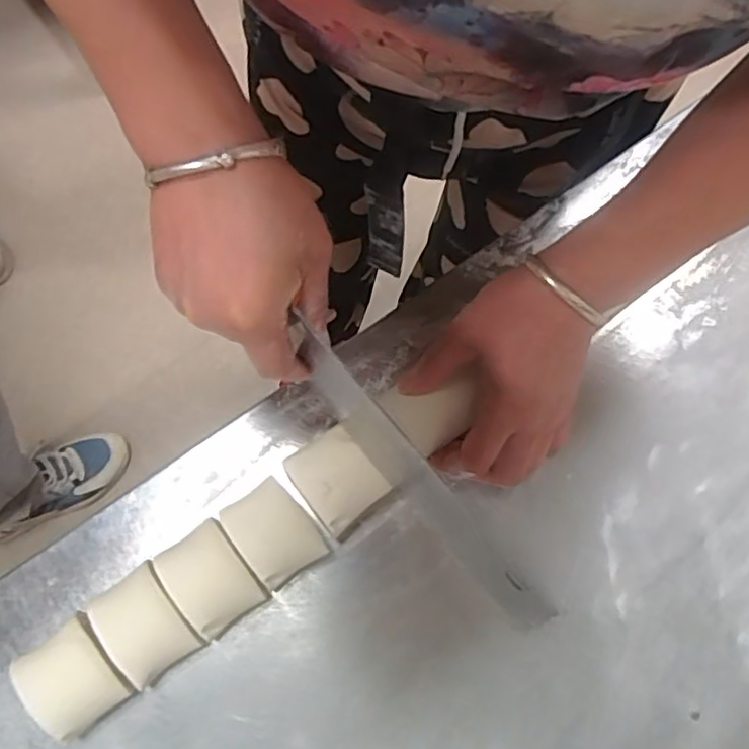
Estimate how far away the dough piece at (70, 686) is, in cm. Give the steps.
Endpoints: (36, 647), (92, 725)
True size ≈ 5.1 cm
Apparent size = √((92 - 36)² + (725 - 647)²) = 96 px
Focal length ≈ 640 px
Distance from the camera = focal length · true size / apparent size = 640 · 5.1 / 96 = 34.0 cm
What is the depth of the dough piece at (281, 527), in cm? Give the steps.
Endpoints: (247, 494), (301, 571)
True size ≈ 5.5 cm
Apparent size = √((301 - 247)² + (571 - 494)²) = 94 px
Distance from the camera = focal length · true size / apparent size = 640 · 5.5 / 94 = 37.4 cm
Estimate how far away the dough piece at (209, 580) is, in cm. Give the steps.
Endpoints: (179, 541), (236, 621)
True size ≈ 5.6 cm
Apparent size = √((236 - 179)² + (621 - 541)²) = 98 px
Distance from the camera = focal length · true size / apparent size = 640 · 5.6 / 98 = 36.6 cm
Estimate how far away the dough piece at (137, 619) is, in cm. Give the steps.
Endpoints: (114, 585), (169, 668)
True size ≈ 5.5 cm
Apparent size = √((169 - 114)² + (668 - 585)²) = 100 px
Distance from the camera = focal length · true size / apparent size = 640 · 5.5 / 100 = 35.2 cm
